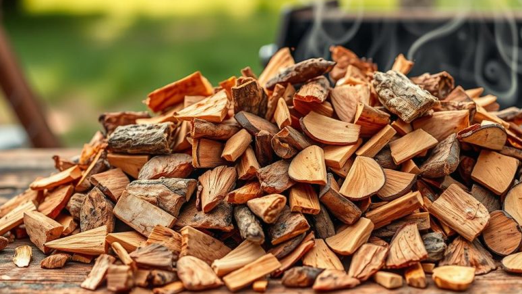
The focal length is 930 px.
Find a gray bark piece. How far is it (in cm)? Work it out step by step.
Position in the image: (142, 138)
Edge pixels: (108, 140), (172, 137)
Apparent size = √((172 - 108)² + (140 - 137)²) = 64 px
Real size ≈ 5.2 cm
Distance from the camera = focal length × real size / apparent size = 930 × 5.2 / 64 = 75.6 cm
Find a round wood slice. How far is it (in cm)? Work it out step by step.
Position in the image: (329, 130)
Edge pixels: (299, 122), (359, 137)
Apparent size = √((359 - 299)² + (137 - 122)²) = 62 px
Real size ≈ 4.9 cm
Distance from the camera = focal length × real size / apparent size = 930 × 4.9 / 62 = 73.5 cm
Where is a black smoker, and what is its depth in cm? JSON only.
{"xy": [489, 57], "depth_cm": 130.3}
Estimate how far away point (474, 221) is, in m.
0.724
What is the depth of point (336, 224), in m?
0.740
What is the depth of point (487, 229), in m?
0.738
